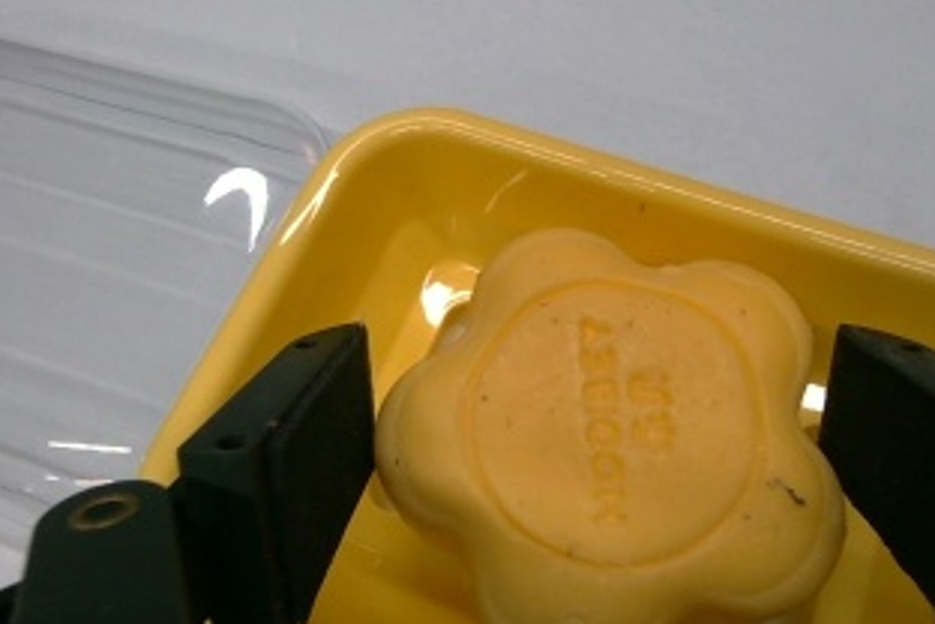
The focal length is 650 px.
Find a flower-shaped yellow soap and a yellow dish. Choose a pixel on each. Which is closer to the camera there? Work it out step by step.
Flower-shaped yellow soap: pixel (597, 451), depth: about 8.1 cm
Yellow dish: pixel (433, 184), depth: about 12.3 cm
Depths: 8.1 < 12.3
Closer: flower-shaped yellow soap
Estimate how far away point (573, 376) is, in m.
0.085
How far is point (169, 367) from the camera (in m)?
0.140
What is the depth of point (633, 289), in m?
0.090
